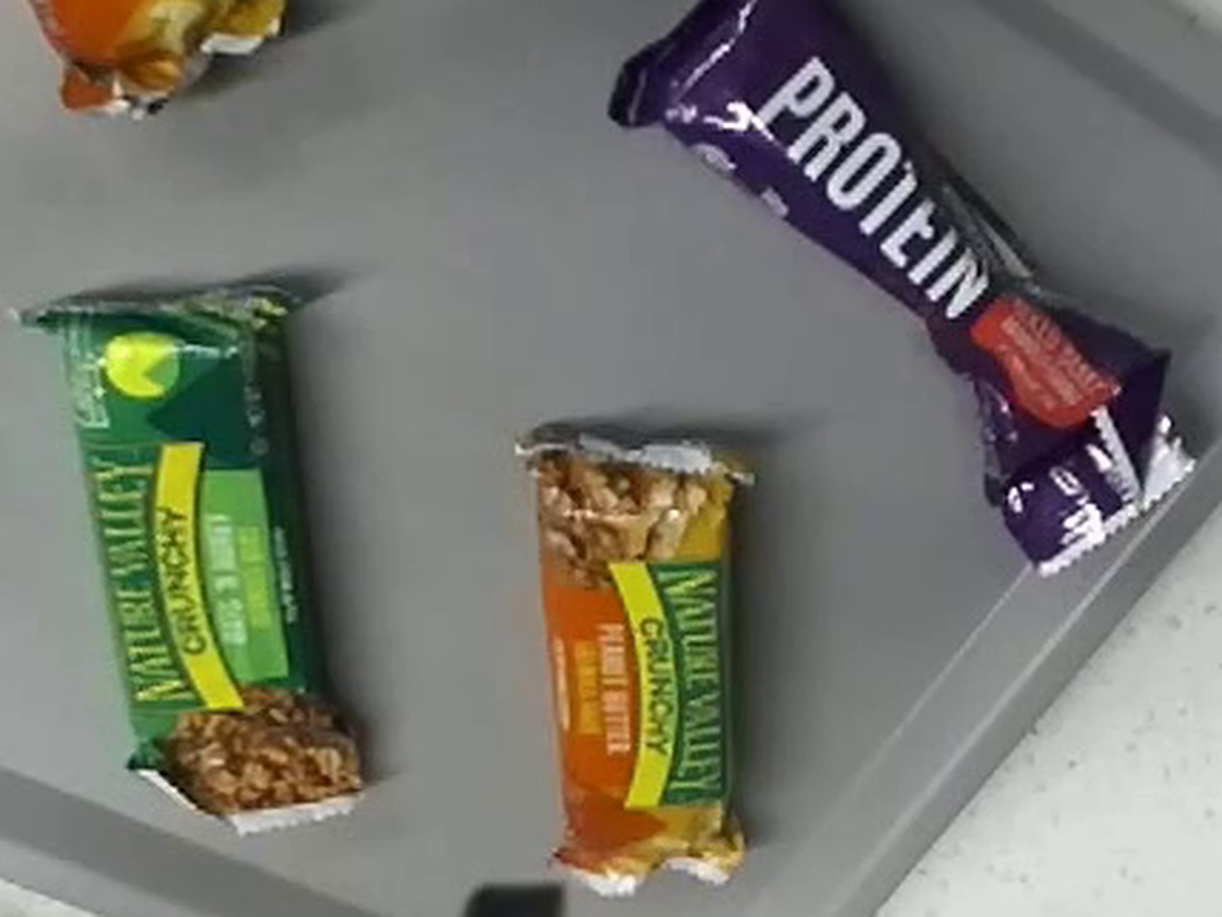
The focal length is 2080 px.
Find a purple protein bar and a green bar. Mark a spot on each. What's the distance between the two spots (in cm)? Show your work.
Purple protein bar: at (904, 249), depth ≈ 41.0 cm
Green bar: at (206, 562), depth ≈ 44.2 cm
Difference across the image ≈ 15.7 cm
Depth difference = 44.2 − 41.0 = 3.2 cm
Distance = √(difference across the image² + depth difference²) = √(15.7² + 3.2²) = 16.0 cm
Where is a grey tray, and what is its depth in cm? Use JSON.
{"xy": [437, 209], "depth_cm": 42.7}
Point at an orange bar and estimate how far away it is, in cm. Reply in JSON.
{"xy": [642, 659], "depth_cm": 46.5}
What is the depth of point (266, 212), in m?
0.42
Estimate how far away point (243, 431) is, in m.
0.43
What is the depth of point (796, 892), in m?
0.54
